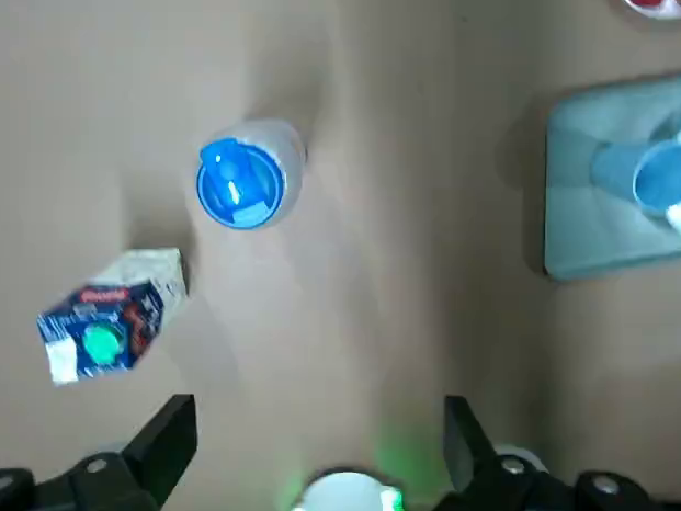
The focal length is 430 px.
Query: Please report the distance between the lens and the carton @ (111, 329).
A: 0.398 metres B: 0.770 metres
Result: A
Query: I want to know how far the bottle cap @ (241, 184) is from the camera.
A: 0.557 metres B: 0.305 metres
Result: B
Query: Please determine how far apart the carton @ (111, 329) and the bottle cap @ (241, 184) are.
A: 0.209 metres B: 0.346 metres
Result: A
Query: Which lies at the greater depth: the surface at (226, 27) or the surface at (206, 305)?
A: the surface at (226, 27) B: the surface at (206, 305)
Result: B
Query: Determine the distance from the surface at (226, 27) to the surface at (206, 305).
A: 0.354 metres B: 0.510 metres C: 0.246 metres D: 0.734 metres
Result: A
